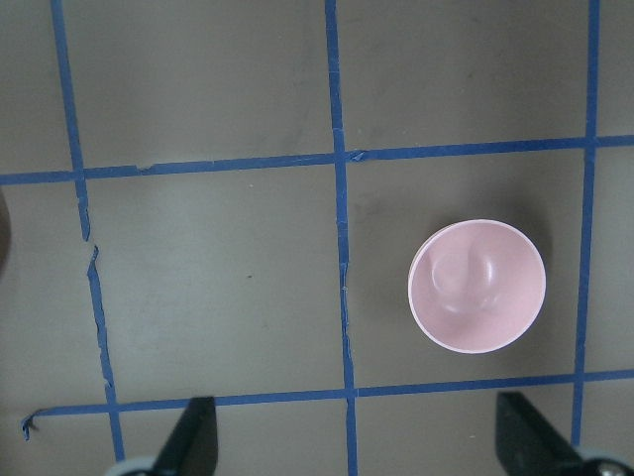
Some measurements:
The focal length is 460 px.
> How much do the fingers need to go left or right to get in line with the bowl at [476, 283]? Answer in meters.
right: 0.139 m
